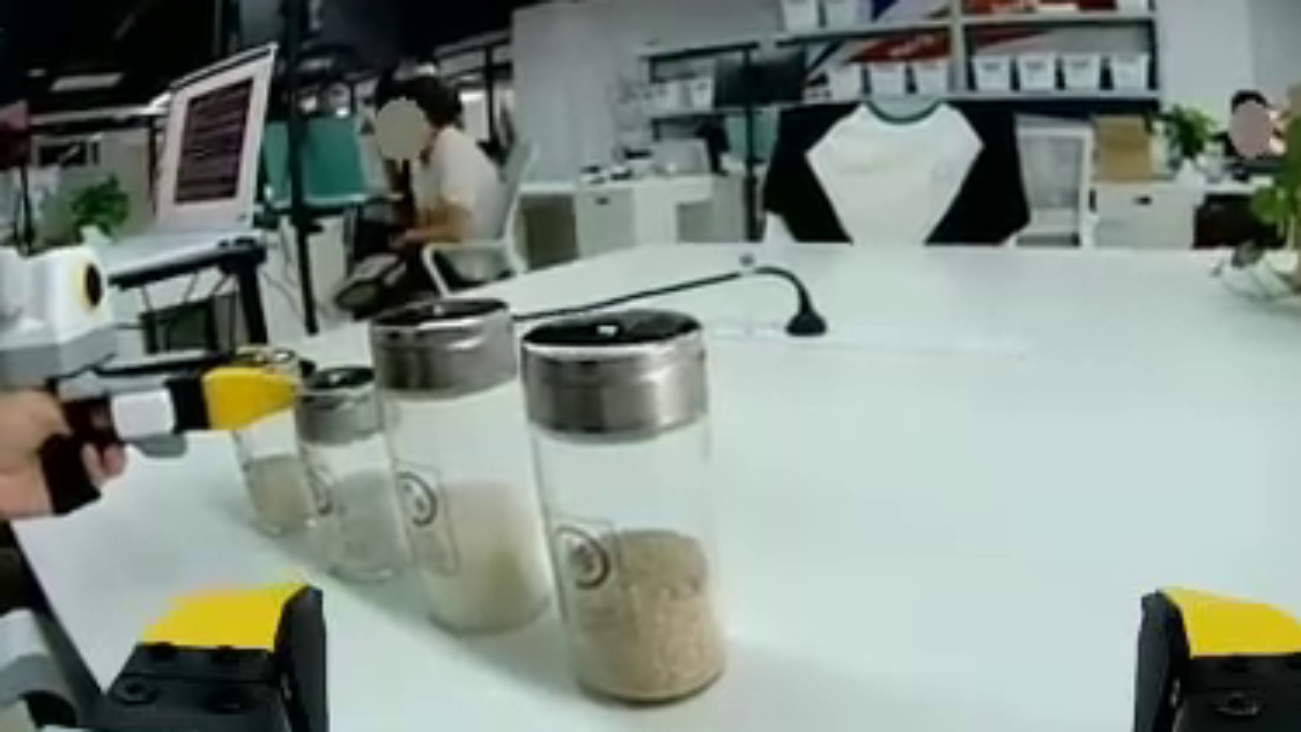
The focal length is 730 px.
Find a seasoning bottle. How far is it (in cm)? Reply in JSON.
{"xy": [612, 383], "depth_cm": 18.5}
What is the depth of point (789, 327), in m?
0.662
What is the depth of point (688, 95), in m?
5.671
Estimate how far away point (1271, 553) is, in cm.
23.6
